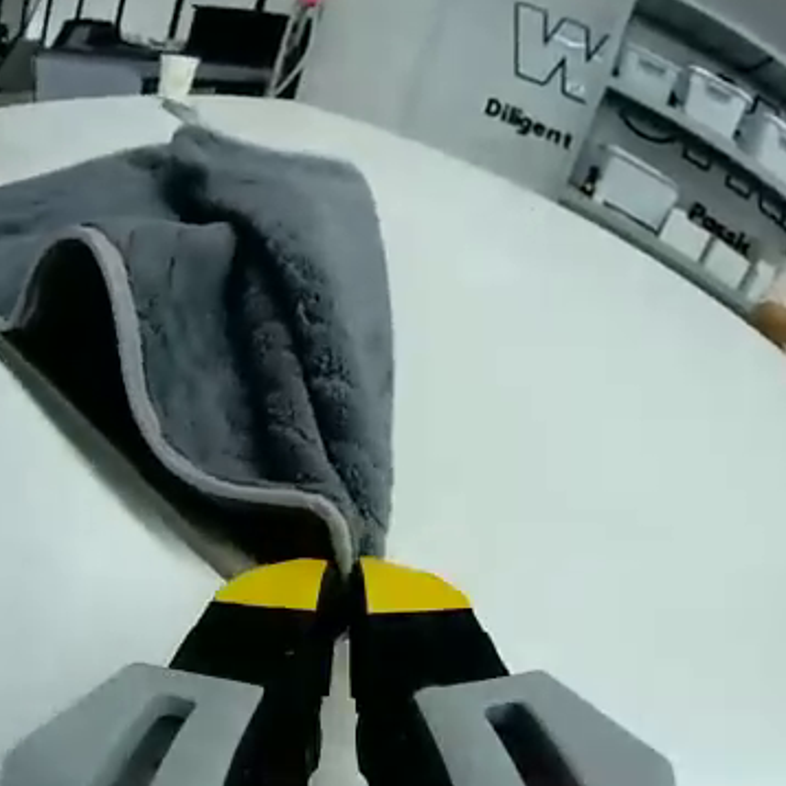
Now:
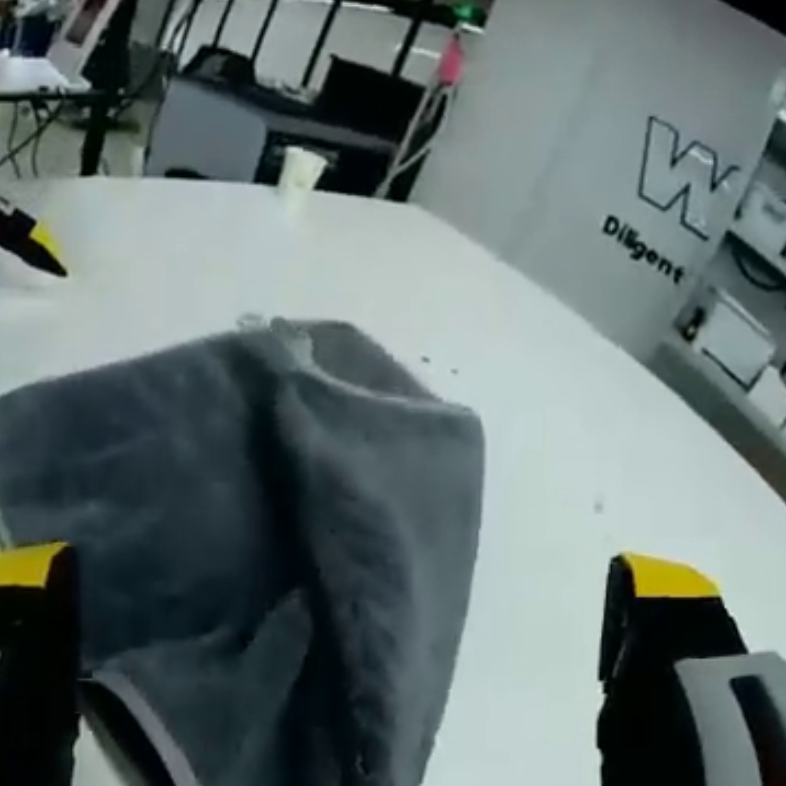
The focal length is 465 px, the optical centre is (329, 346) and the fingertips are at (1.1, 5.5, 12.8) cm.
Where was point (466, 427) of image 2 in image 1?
[348, 170]
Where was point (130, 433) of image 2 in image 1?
[50, 203]
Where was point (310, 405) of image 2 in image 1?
[204, 147]
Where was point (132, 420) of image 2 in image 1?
[51, 197]
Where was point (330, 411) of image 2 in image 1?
[221, 151]
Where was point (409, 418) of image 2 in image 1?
[293, 159]
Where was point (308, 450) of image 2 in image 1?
[205, 165]
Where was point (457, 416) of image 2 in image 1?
[337, 161]
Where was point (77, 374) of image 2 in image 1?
[1, 186]
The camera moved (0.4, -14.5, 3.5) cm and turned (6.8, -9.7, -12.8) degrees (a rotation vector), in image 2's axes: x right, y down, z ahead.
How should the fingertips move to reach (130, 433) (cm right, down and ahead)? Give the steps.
Same point in image 1: (50, 203)
Lens distortion: too large to triangulate
Estimated depth: about 25.0 cm
Right of the camera: about -11.6 cm
Down from the camera: about 5.1 cm
From the fingertips = (right, down, depth) - fingertips = (-11.6, 5.1, 25.0) - (1.1, 5.5, 12.8) = (-12.7, -0.4, 12.2) cm
Would the fingertips close on that exact spot? no
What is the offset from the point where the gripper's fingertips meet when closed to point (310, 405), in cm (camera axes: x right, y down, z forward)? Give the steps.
Same point in image 1: (204, 147)
Lens distortion: too large to triangulate
Estimated depth: about 28.2 cm
Right of the camera = (x - centre x) * depth / focal length = (310 - 329) * 28.2 / 465 = -1.2 cm
Down from the camera = (y - centre y) * depth / focal length = (405 - 346) * 28.2 / 465 = 3.6 cm
From the fingertips = (right, down, depth) - fingertips = (-1.2, 3.6, 28.2) - (1.1, 5.5, 12.8) = (-2.3, -1.9, 15.4) cm
Would the fingertips close on that exact spot? no
